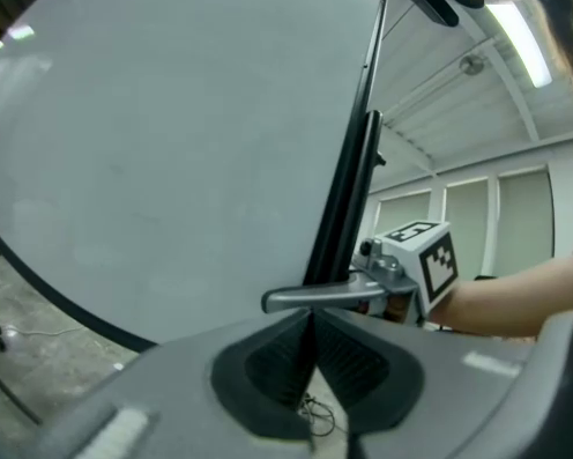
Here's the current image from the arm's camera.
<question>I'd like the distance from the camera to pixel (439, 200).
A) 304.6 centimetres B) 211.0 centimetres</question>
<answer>B</answer>
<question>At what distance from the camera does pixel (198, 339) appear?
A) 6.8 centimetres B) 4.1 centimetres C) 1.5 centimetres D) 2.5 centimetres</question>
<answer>A</answer>
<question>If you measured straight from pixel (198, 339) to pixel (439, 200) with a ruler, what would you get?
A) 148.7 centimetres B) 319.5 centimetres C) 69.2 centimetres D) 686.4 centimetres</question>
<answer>B</answer>
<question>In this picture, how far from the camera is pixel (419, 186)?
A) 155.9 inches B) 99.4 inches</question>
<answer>B</answer>
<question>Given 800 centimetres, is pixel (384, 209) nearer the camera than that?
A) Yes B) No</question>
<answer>A</answer>
